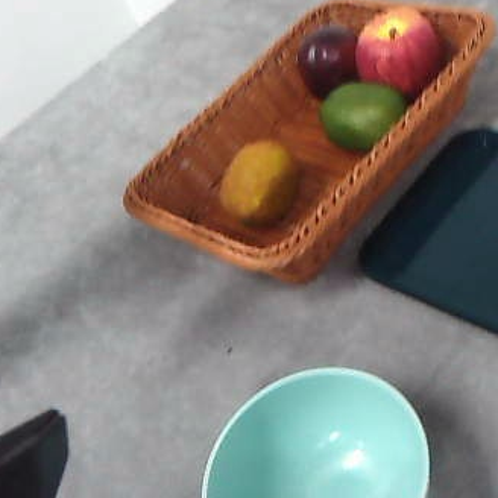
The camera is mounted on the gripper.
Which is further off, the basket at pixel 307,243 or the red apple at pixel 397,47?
The red apple.
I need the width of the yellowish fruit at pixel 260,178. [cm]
5.6 cm.
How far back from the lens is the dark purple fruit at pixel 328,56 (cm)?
57.9 cm.
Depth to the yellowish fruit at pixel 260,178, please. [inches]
20.2 in.
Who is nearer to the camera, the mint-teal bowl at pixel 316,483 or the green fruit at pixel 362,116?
The mint-teal bowl.
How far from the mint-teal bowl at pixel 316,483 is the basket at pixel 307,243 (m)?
0.150 m.
